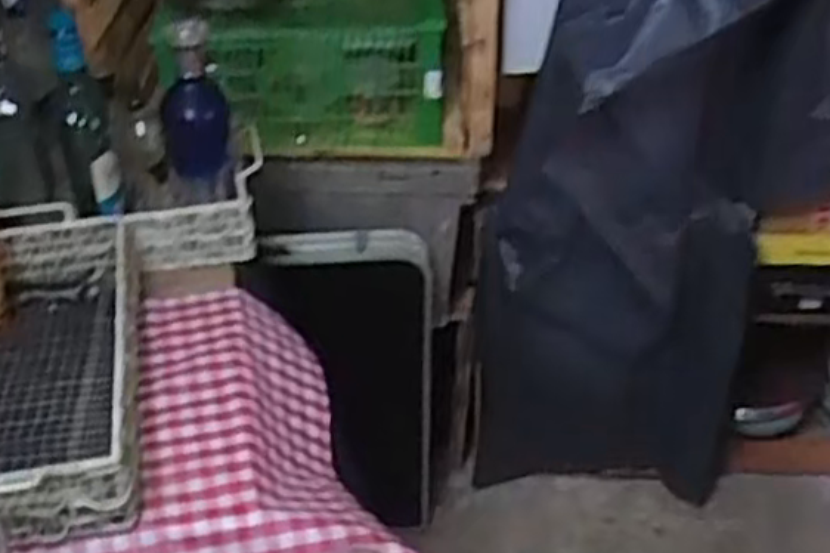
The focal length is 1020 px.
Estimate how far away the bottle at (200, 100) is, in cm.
109.8
